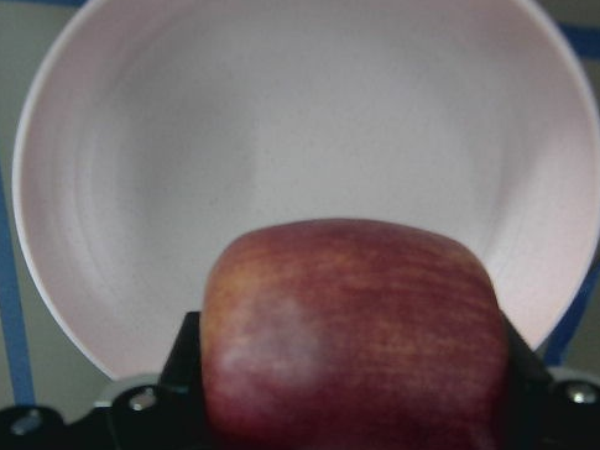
(1) What's the length of the vector from the spot at [93, 371] to the spot at [467, 319] (mm)? No need to be exact. Spell it out.
Solution: one hundred ninety-eight millimetres
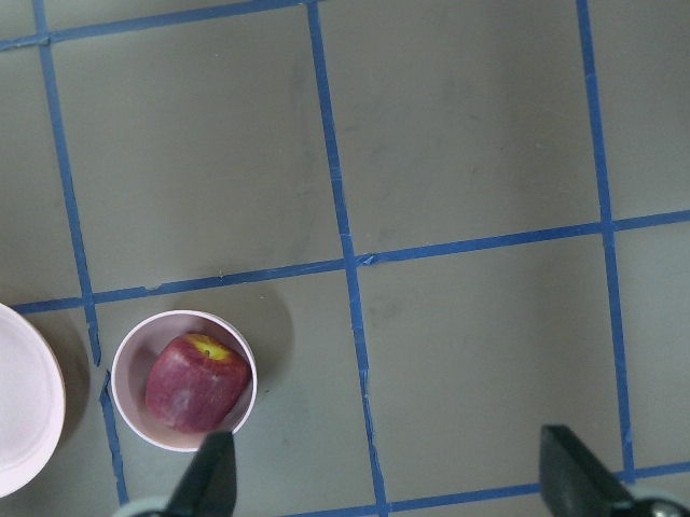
(2) What's the length of the vector from the spot at [108, 276] to the spot at [239, 443] (mm)? No need to be exact. Spell it out.
Solution: one hundred ninety-seven millimetres
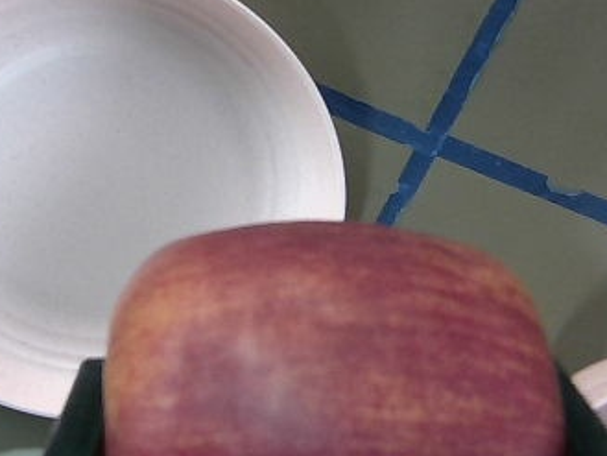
(3) What's the length of the vector from the spot at [502, 447] to the spot at [535, 28] (mm)? No need to be exact. Spell it out.
Solution: two hundred fifty-five millimetres
